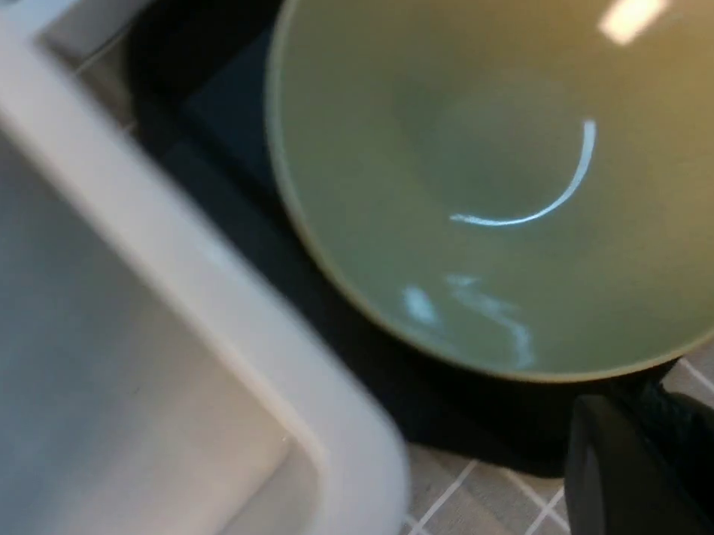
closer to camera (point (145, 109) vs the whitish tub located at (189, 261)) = the whitish tub located at (189, 261)
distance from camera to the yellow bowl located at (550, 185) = 327 mm
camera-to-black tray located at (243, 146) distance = 340 mm
